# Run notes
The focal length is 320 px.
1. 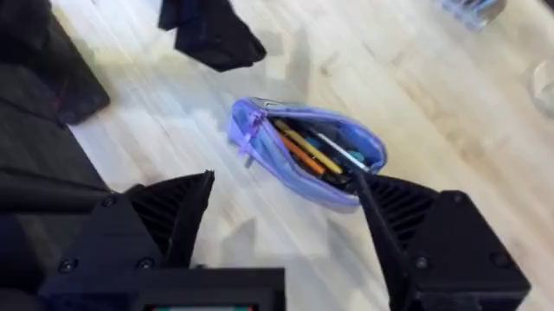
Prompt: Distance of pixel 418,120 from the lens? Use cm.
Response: ~49.4 centimetres

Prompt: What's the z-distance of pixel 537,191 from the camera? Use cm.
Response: ~47.8 centimetres

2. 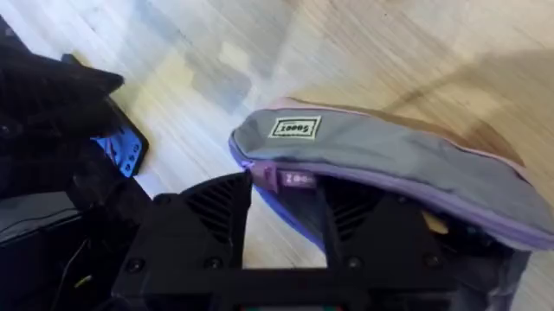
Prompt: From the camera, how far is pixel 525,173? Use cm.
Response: ~20.3 centimetres

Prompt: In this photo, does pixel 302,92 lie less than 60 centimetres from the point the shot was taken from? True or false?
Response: True

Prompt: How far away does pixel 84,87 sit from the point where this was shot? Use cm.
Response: ~19.6 centimetres

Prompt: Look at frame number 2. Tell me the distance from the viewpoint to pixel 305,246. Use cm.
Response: ~31.9 centimetres

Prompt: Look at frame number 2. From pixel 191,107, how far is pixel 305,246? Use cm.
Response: ~19.7 centimetres

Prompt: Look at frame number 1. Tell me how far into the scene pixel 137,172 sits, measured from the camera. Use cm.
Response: ~45.7 centimetres

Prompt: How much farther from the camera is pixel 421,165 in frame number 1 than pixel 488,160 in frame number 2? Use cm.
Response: 26.9 centimetres

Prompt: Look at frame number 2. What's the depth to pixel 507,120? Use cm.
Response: ~21.1 centimetres

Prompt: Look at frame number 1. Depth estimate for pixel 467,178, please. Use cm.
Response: ~47.7 centimetres

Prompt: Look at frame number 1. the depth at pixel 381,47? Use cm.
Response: ~51.7 centimetres

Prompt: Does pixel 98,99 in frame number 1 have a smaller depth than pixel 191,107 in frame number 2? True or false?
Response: False

